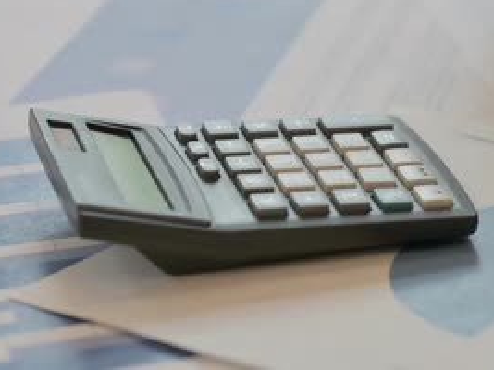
What is the longest measurement of the calculator, in centimetres? Answer: 13.2cm
what depth is the calculator at
In centimetres, please. Answer: 61.1cm
